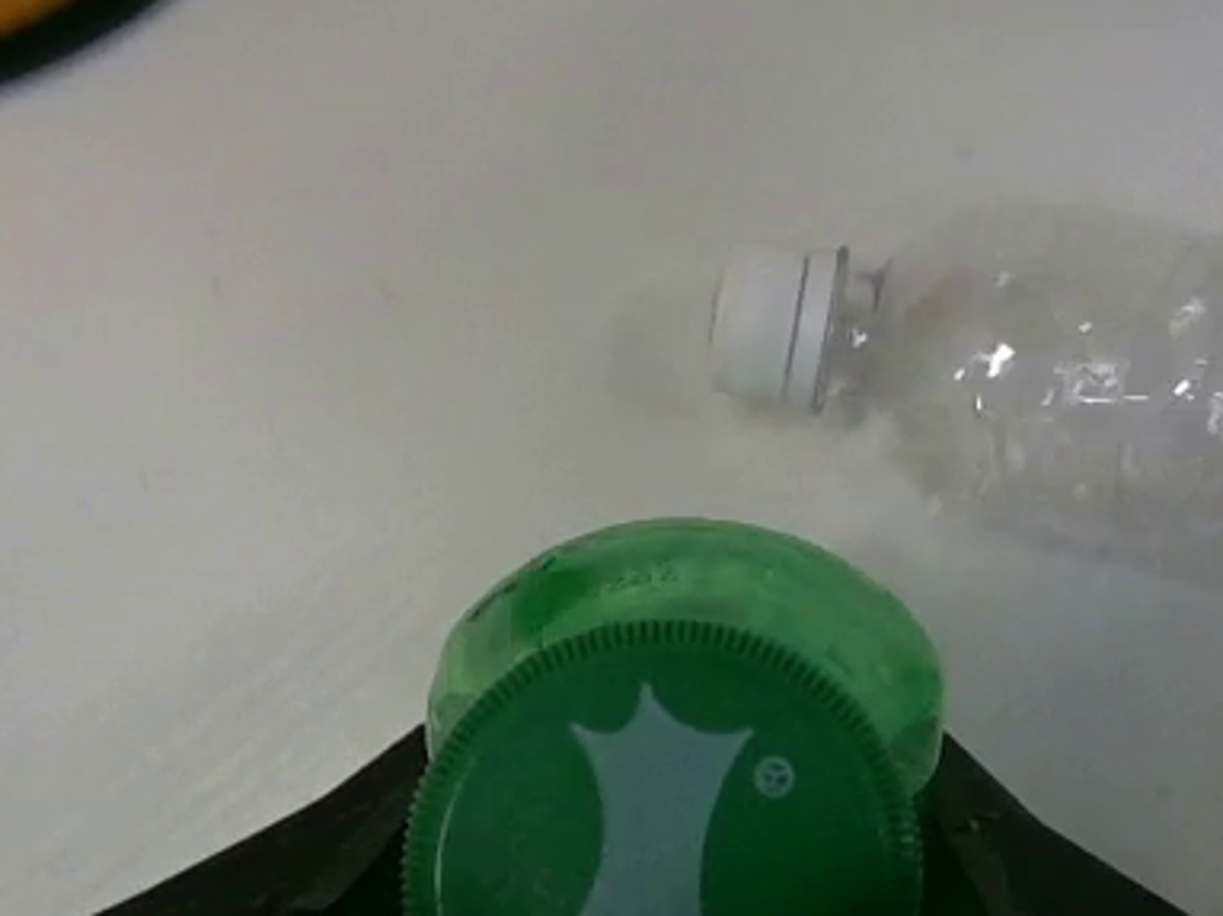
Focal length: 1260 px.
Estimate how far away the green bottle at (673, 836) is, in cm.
9.4
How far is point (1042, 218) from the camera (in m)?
0.278
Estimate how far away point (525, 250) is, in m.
0.274
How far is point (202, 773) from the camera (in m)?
0.256
